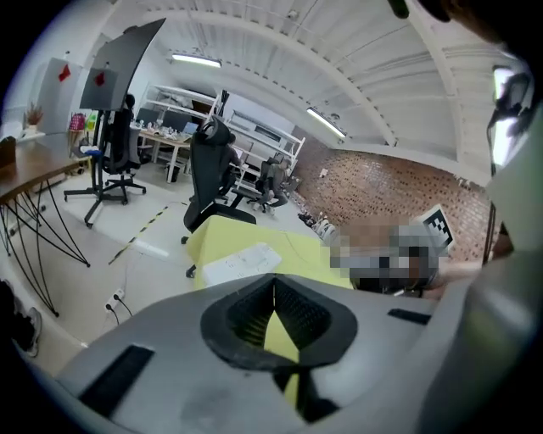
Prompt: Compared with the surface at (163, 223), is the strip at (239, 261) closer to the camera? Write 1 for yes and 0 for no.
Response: 1

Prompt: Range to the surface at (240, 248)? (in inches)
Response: 15.0 inches

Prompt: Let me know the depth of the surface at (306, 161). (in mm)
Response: 5183 millimetres

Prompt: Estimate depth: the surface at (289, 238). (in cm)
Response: 59.8 centimetres

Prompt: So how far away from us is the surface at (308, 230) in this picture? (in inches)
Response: 121.0 inches

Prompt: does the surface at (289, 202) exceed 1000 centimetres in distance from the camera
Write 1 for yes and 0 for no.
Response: 0

